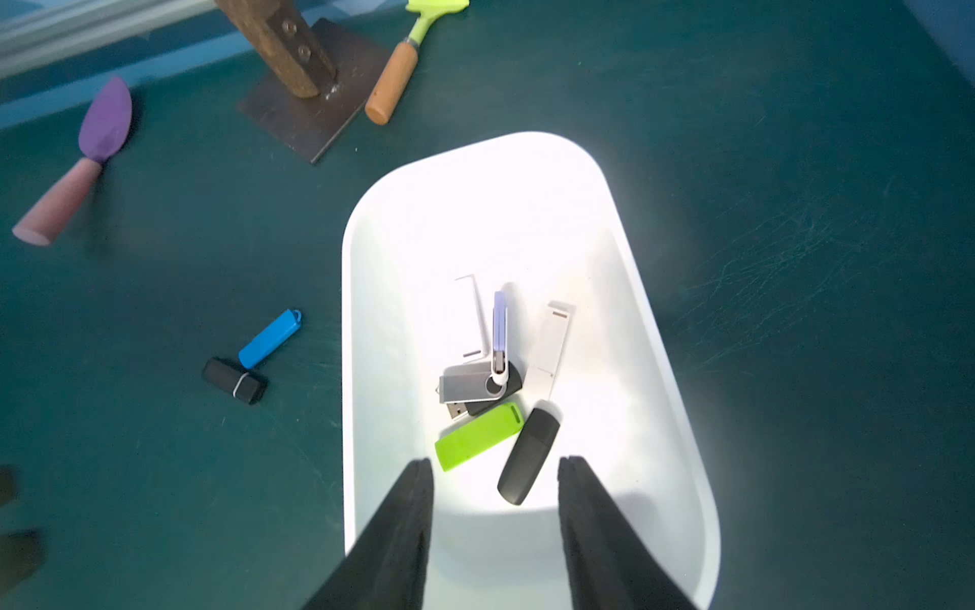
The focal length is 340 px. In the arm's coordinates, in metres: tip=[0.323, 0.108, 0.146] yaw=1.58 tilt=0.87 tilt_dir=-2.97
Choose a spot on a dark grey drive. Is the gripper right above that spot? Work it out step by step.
Dark grey drive: pixel (527, 456)
Going straight down, the gripper lands at: (525, 465)
Offset right in the image ≈ 0.001 m
Offset up in the image ≈ 0.005 m
Image right, in the arm's axes = (cos(yaw), sin(yaw)) = (cos(1.58), sin(1.58)) = (-0.009, 1.000)
Image up, in the arm's axes = (-sin(yaw), cos(yaw)) = (-1.000, -0.009)
Move = offset right · image right + offset up · image up = 0.001 · (-0.009, 1.000) + 0.005 · (-1.000, -0.009) = (-0.005, 0.001) m
Goal = tip + move = (0.323, 0.108) + (-0.005, 0.001) = (0.318, 0.109) m
Distance to move = √((-0.005)² + 0.001²) = 0.005 m
Lined up (within 0.02 m)? 0.005 < 0.02, so yes
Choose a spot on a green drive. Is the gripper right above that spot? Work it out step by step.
Green drive: pixel (478, 436)
Going straight down, the gripper lands at: (525, 465)
Offset right in the image ≈ -0.031 m
Offset up in the image ≈ 0.015 m
Image right, in the arm's axes = (cos(yaw), sin(yaw)) = (cos(1.58), sin(1.58)) = (-0.009, 1.000)
Image up, in the arm's axes = (-sin(yaw), cos(yaw)) = (-1.000, -0.009)
Move = offset right · image right + offset up · image up = -0.031 · (-0.009, 1.000) + 0.015 · (-1.000, -0.009) = (-0.015, -0.031) m
Goal = tip + move = (0.323, 0.108) + (-0.015, -0.031) = (0.308, 0.077) m
Distance to move = √((-0.015)² + (-0.031)²) = 0.034 m
Lined up (within 0.02 m)? 0.034 ≥ 0.02, so no
